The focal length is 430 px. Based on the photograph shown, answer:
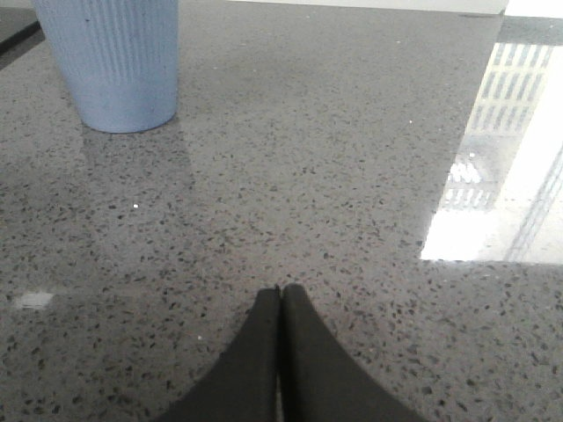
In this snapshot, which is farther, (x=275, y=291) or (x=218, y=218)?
(x=218, y=218)

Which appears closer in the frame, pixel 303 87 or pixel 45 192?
pixel 45 192

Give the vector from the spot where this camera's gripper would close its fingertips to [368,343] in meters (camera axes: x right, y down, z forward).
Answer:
(0.029, 0.020, 0.041)

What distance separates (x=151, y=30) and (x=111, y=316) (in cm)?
14.4

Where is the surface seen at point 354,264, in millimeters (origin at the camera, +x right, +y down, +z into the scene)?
(32, 27, 187)

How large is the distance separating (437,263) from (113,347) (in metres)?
0.135

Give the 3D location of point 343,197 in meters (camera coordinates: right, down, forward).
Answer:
(0.033, -0.002, 0.224)

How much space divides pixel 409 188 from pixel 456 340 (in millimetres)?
94

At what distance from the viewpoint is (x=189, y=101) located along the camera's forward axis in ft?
0.960

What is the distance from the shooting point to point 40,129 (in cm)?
25.0

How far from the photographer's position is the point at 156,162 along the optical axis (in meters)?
0.234

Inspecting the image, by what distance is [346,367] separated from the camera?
0.076 metres

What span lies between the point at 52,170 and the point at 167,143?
0.060m

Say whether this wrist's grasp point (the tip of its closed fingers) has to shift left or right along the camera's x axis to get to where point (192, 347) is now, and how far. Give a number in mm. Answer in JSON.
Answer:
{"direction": "left", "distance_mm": 33}

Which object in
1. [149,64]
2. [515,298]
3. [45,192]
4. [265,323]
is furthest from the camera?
[149,64]

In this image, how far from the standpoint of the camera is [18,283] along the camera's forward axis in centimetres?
16.5

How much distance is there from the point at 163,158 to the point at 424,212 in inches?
5.54

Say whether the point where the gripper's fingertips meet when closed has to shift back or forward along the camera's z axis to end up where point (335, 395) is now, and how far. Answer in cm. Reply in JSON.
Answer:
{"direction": "back", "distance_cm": 4.9}

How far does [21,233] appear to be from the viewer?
18.5cm

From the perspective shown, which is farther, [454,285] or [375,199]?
[375,199]

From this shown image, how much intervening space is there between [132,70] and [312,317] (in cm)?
18.9

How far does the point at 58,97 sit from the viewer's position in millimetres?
282

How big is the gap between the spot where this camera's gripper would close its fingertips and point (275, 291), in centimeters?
3.4

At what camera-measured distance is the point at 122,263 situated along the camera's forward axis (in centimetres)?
17.7

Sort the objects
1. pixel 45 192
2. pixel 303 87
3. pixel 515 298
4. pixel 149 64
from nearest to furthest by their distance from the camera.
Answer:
pixel 515 298
pixel 45 192
pixel 149 64
pixel 303 87

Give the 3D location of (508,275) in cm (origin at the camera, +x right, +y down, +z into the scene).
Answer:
(10.0, 3.3, 19.0)

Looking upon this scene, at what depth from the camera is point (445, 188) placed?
0.779 ft
